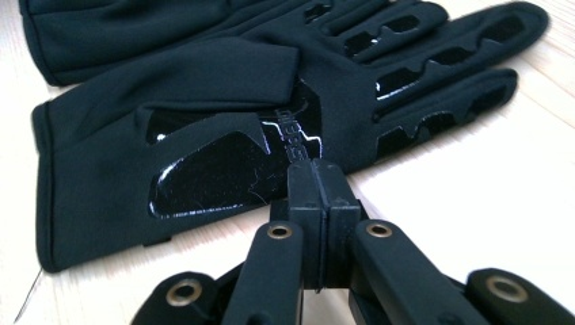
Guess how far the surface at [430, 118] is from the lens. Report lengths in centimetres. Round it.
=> About 13 cm.
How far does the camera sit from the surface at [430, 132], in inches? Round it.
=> About 5 in.
